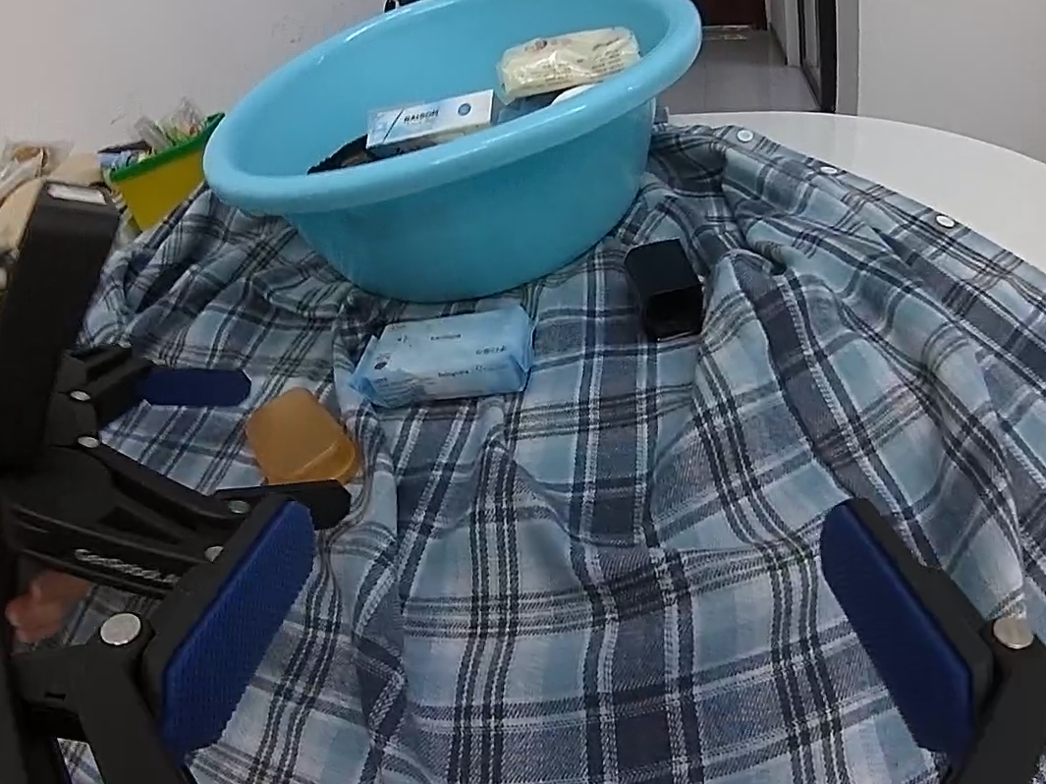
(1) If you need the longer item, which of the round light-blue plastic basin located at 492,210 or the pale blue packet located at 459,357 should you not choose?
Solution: The pale blue packet
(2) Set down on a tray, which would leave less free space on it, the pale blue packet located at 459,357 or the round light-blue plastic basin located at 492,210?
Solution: The round light-blue plastic basin
